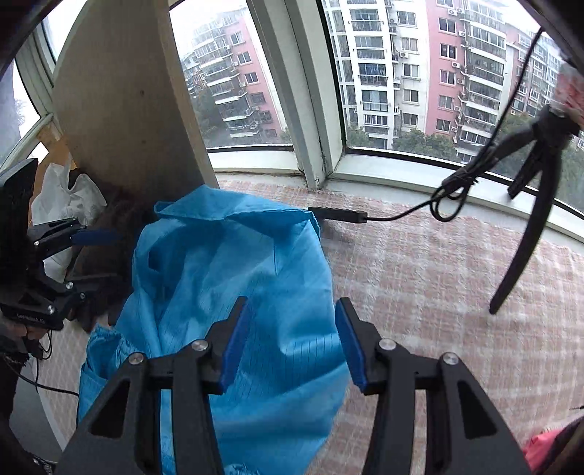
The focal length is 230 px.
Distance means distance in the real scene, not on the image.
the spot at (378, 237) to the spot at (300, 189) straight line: 5.1 inches
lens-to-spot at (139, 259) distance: 7.7 inches
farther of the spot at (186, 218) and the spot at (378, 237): the spot at (378, 237)
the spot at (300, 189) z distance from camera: 12.2 inches
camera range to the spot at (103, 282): 9.2 inches
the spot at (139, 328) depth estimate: 7.6 inches
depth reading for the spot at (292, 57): 6.9 inches
